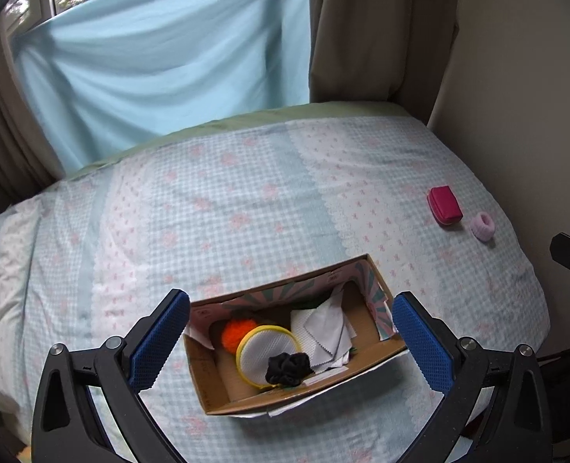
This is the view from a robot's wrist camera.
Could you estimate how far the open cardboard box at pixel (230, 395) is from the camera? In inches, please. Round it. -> 13 in
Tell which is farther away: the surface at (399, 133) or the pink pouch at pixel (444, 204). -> the surface at (399, 133)
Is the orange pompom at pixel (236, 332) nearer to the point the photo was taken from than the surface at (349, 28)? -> yes
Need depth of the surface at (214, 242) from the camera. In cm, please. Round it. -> 51 cm
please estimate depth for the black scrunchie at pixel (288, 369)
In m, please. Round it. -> 0.31 m
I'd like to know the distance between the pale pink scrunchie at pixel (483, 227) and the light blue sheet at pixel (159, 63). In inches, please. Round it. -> 47 in
